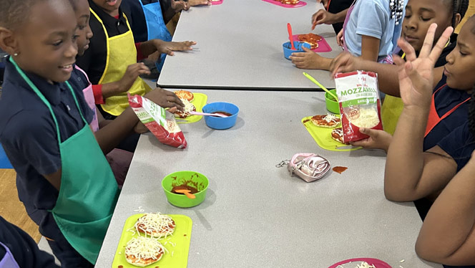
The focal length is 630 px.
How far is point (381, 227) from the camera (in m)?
1.67
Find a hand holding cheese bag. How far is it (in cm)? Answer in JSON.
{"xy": [358, 103], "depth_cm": 192.7}
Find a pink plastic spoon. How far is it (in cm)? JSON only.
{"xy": [209, 114], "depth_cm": 203.3}
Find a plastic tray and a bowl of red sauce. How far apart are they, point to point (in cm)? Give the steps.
Plastic tray: at (325, 136), depth ≈ 201.9 cm
Bowl of red sauce: at (187, 184), depth ≈ 178.4 cm
Offset across the image ≈ 44.4 cm
Depth offset = 201.9 - 178.4 = 23.5 cm
Distance = √(offset across the image² + depth offset²) = √(44.4² + 23.5²) = 50.2 cm
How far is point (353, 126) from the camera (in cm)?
192.8
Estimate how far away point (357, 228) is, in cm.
166.2
